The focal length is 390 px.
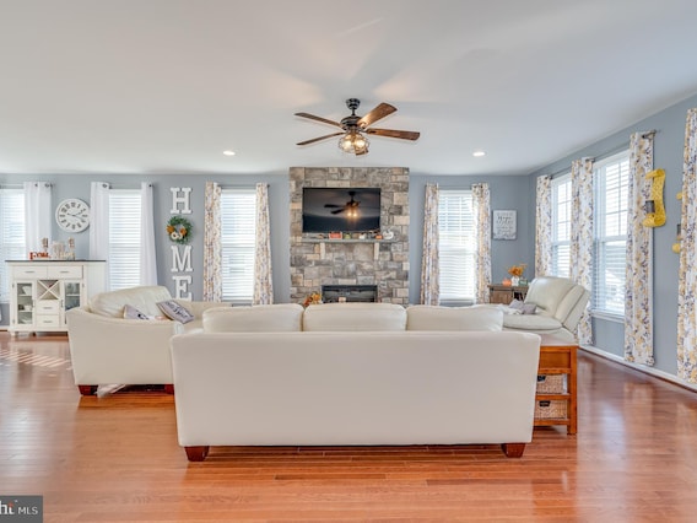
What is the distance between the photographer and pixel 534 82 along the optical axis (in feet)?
11.1

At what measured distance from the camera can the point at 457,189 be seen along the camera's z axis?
23.6ft

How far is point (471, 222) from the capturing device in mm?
7152

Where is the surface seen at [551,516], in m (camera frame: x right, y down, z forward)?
(0.96, 1.21, 1.83)

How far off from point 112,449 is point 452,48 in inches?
141

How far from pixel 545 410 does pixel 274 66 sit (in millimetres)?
3262

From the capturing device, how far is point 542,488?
81.0 inches

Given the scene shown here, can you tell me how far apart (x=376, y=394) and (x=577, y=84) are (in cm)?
321

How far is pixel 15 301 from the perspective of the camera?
619cm

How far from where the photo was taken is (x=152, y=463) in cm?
234

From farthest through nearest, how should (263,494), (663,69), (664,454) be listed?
(663,69)
(664,454)
(263,494)

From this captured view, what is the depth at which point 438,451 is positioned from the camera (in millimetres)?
2448

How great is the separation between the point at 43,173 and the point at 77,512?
23.1 feet

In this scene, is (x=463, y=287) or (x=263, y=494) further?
(x=463, y=287)

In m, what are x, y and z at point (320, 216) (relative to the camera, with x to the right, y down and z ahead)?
(-0.46, -0.76, 6.57)

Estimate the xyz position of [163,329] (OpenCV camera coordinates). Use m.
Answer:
(-1.68, 0.62, 3.54)

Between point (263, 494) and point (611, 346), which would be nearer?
point (263, 494)

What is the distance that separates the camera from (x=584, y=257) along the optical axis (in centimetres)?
520

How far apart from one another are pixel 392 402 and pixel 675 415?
97.4 inches

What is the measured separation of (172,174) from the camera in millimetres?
7061

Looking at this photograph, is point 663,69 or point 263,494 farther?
point 663,69

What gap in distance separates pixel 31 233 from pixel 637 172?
30.0ft

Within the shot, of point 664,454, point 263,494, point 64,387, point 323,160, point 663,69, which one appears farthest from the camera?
point 323,160
